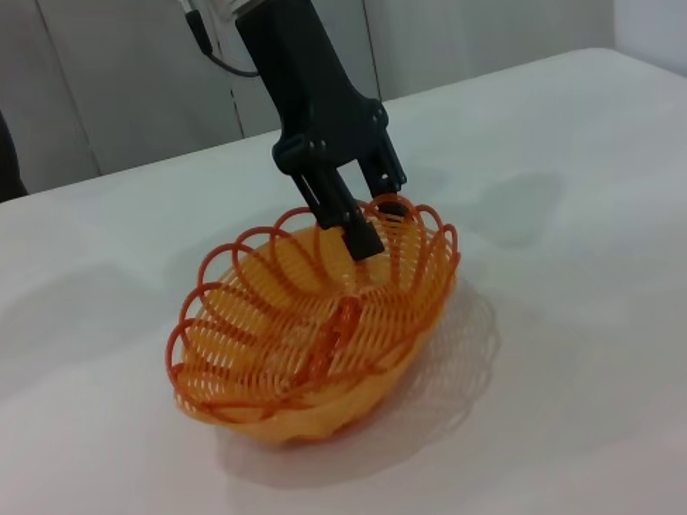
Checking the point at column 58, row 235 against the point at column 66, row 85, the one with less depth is the point at column 58, row 235.
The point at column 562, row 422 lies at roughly 39.1 centimeters from the camera.
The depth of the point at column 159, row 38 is 209.8 centimeters.
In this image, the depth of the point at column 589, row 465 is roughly 36.6 centimeters.
